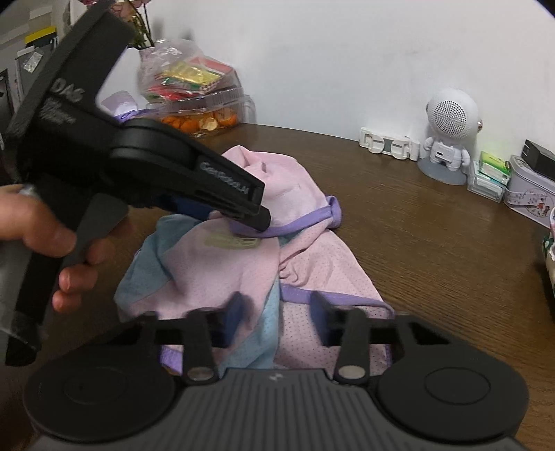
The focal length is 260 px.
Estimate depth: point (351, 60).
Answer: The camera is 14.1 inches from point (351, 60).
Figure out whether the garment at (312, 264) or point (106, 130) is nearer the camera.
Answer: That would be point (106, 130).
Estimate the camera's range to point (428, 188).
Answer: Close to 11.5 inches.
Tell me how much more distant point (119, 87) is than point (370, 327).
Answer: 32.1 inches, approximately.
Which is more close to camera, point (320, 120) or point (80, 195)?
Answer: Point (80, 195) is the nearer one.
